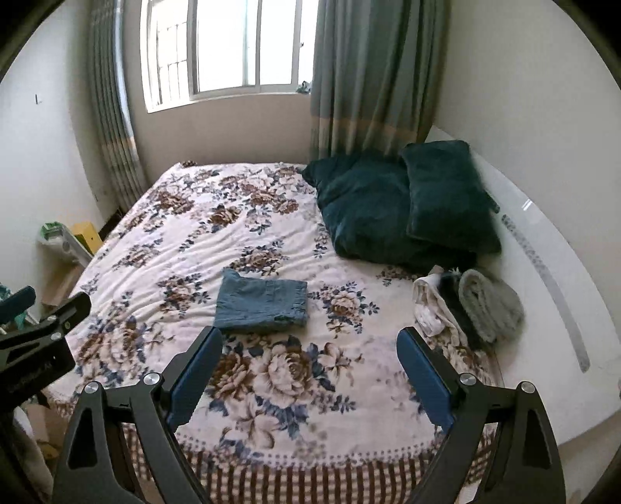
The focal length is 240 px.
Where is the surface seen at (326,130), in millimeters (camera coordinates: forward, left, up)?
(1489, -185, 919)

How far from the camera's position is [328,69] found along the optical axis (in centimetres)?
121.0

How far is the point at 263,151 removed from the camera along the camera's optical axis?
1.69 meters

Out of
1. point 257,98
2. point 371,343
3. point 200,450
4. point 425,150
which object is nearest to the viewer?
point 200,450

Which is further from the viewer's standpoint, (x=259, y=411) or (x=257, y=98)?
(x=257, y=98)

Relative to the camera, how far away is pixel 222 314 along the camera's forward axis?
73.4 cm

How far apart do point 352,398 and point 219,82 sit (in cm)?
223.7

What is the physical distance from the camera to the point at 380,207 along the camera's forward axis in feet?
3.02

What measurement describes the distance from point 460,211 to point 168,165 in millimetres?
2181

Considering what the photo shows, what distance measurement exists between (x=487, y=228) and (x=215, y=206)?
129.4 cm

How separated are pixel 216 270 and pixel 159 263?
10.85 inches

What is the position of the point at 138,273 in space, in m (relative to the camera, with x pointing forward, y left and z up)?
(0.858, 0.680, -0.045)

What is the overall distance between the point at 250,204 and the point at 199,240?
0.34m

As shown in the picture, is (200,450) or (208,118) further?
(208,118)

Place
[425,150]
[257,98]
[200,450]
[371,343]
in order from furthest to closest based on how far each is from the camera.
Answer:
[257,98]
[425,150]
[371,343]
[200,450]

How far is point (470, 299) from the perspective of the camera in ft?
2.32

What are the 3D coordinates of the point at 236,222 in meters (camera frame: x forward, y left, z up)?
(1.098, 0.294, 0.189)

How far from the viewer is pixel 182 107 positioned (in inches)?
57.45

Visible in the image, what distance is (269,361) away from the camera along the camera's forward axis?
662mm

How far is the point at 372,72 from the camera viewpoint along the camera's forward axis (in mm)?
1200

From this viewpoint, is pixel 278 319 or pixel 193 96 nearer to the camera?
pixel 278 319

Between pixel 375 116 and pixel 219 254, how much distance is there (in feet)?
4.46

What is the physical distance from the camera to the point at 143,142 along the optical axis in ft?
5.42
